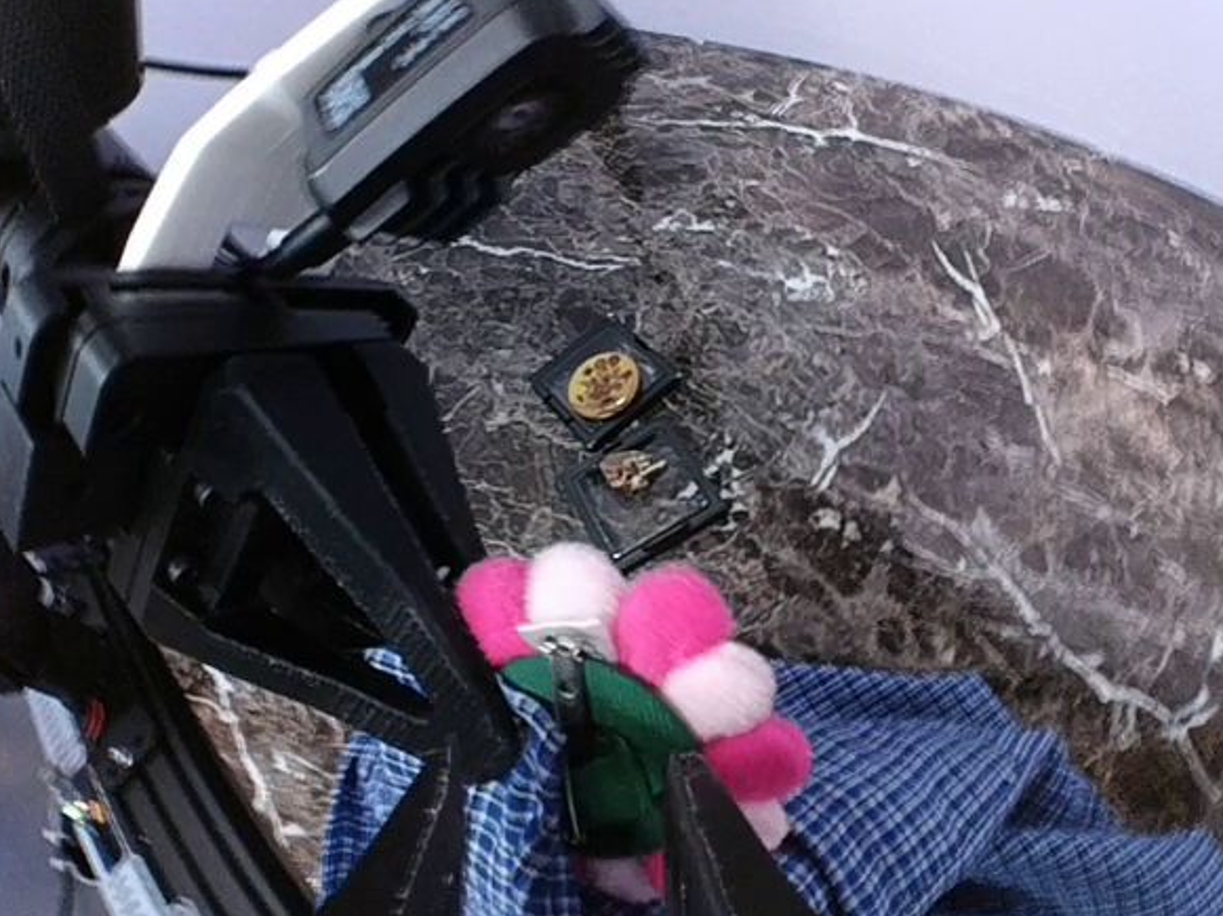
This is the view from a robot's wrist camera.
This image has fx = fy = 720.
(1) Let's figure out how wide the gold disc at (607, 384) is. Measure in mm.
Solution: 46 millimeters
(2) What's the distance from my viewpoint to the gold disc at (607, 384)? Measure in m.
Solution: It's roughly 0.422 meters from the lens.
